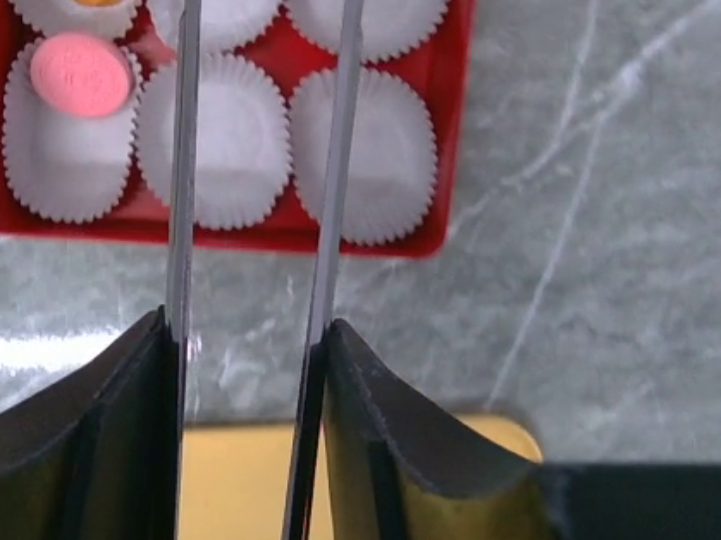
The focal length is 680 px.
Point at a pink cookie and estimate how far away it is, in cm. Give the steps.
Pixel: (81, 74)
Edges: (31, 61), (132, 89)
Span in pixels = sqrt((132 - 31)**2 + (89 - 61)**2) = 105 px
Physical span ~ 4.5 cm
Depth = focal length * physical span / span in pixels = 680 * 4.5 / 105 = 29.1 cm
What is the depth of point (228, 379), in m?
0.362
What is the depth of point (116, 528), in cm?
9.3
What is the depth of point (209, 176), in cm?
33.5
